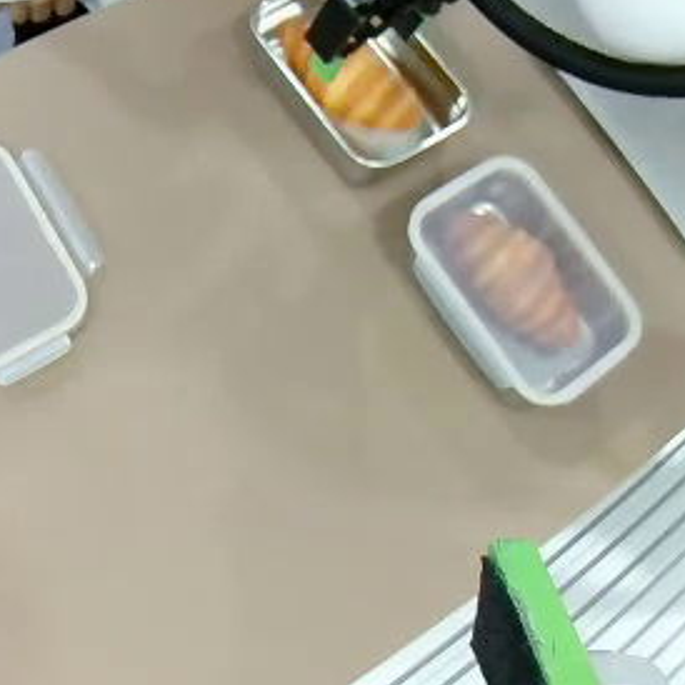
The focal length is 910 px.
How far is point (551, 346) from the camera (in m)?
0.71
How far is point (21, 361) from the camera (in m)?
0.68
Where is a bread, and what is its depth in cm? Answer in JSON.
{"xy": [503, 263], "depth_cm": 70.2}
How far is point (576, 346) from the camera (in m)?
0.71
